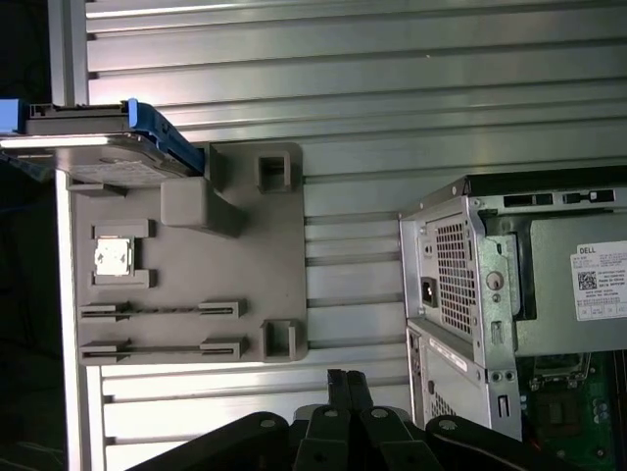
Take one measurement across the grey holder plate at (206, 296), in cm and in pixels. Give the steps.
Physical span ≈ 22.1 cm
Opposite edges: (74, 257), (303, 251)
Span in pixels = √((303 - 74)² + (257 - 251)²) = 229 px
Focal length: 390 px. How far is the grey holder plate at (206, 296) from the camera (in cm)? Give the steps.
Distance = focal length × physical span / span in pixels = 390 × 22.1 / 229 = 37.6 cm
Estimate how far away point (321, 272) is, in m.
0.375
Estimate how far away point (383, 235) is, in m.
0.376
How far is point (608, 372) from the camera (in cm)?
35.4
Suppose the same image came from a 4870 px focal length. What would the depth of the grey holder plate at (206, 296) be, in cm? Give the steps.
Distance = focal length × physical span / span in pixels = 4870 × 22.1 / 229 = 470.0 cm
